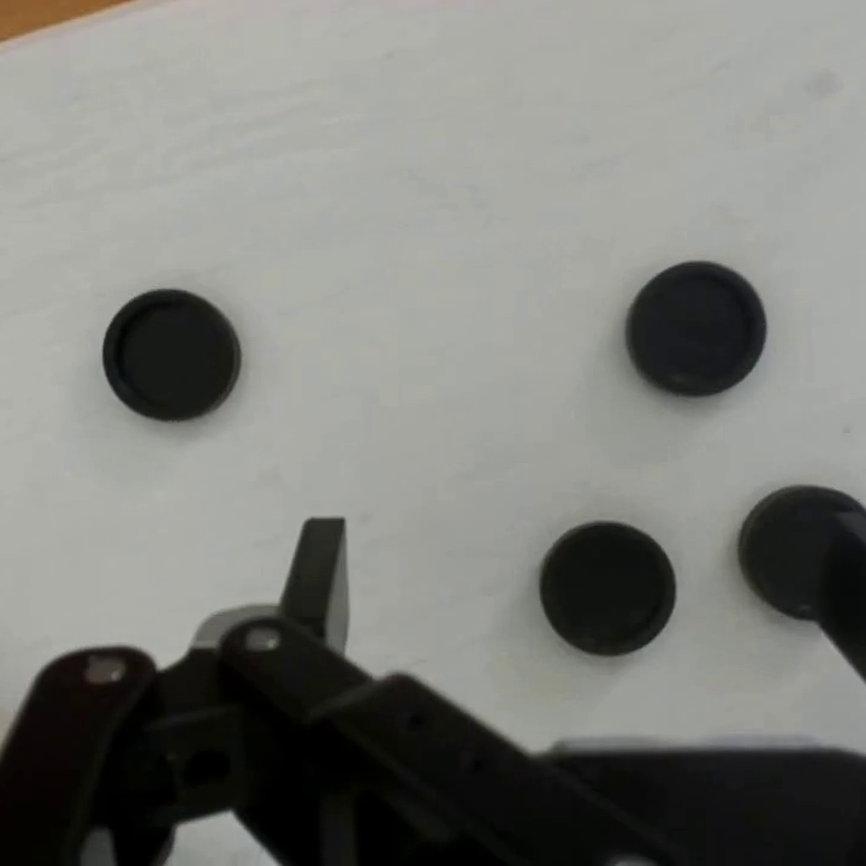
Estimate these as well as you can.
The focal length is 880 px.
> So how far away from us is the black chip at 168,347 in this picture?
20.9 centimeters
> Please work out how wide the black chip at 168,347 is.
3.2 centimeters
